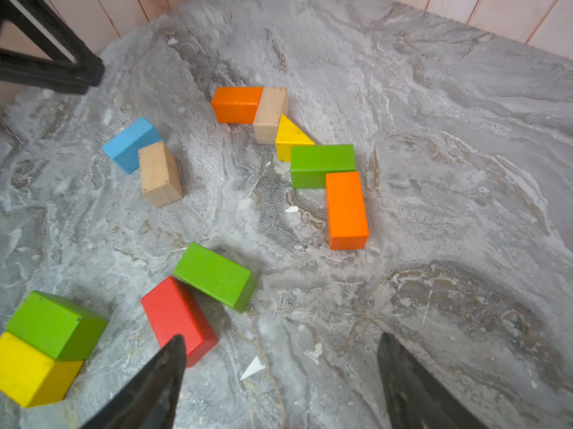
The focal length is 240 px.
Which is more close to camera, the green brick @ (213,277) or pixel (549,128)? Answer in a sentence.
Of pixel (549,128) and the green brick @ (213,277), the one nearer the lens is the green brick @ (213,277).

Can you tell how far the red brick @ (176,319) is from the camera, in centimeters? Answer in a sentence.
Relative to the camera, the red brick @ (176,319) sits at a depth of 17.8 centimeters.

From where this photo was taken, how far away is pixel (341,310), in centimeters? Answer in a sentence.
The estimated depth of pixel (341,310) from the camera is 19.6 centimeters.

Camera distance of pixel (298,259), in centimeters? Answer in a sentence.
Seen from the camera, pixel (298,259) lies at a depth of 21.8 centimeters.

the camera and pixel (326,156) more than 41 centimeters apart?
No

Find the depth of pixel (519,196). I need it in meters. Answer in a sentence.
In this image, the depth of pixel (519,196) is roughly 0.223 meters.

